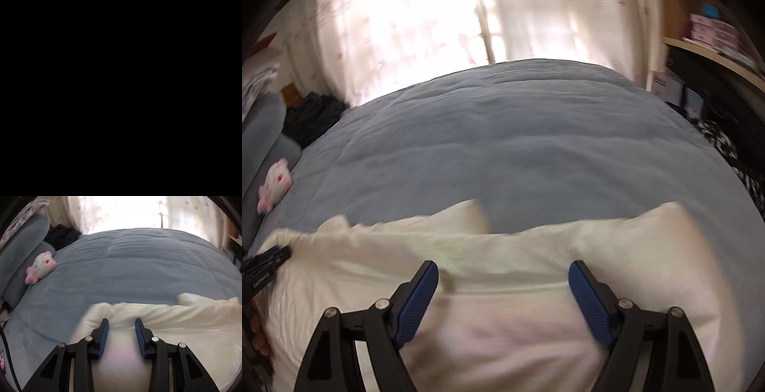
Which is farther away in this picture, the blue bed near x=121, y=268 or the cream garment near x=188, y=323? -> the blue bed
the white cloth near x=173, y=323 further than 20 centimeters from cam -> no
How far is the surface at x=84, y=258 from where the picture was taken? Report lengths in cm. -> 36.6 centimeters
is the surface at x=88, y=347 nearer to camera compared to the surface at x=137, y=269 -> yes
